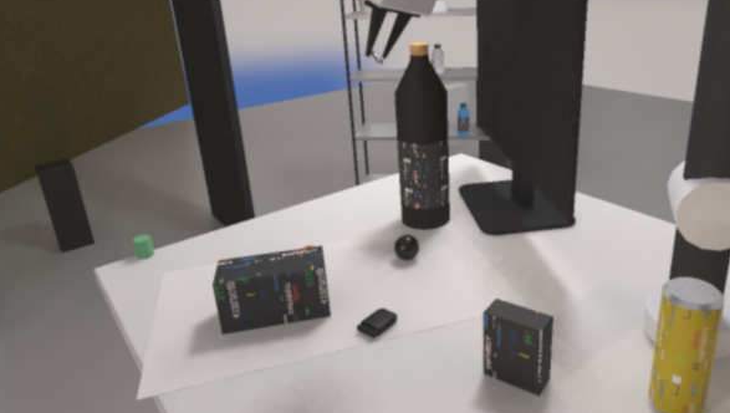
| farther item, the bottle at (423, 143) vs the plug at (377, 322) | bottle |
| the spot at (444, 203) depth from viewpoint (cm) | 94 |
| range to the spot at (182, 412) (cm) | 61 |
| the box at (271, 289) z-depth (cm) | 71 |
